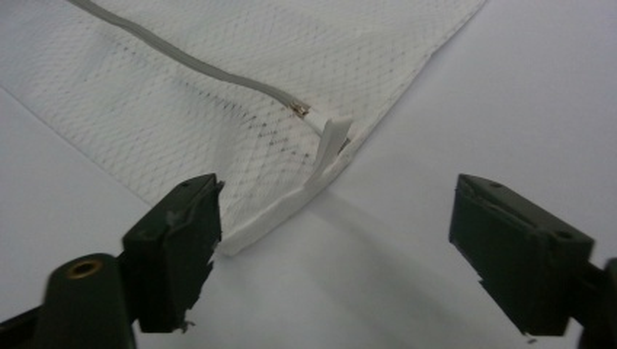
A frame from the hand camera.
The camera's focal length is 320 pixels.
For point (533, 115) and point (470, 272), how much farther from the camera is the first, in cm? Number only. Answer: 4
Distance of point (236, 124) from the lens, in cm? Number only. Answer: 17
Distance of point (217, 157) relative to point (587, 71), in cm? Number only. Answer: 22
Tell me which of point (587, 71) and point (357, 176) is more distant from the lens. Answer: point (587, 71)
how far away is point (217, 157) from the camera in this shot
(Unit: cm) Number only. Answer: 17
Less than 30 cm from the camera: is that where point (345, 291) is? Answer: Yes.
Can you measure point (236, 124) to point (470, 272), in cm? Number only. Answer: 13
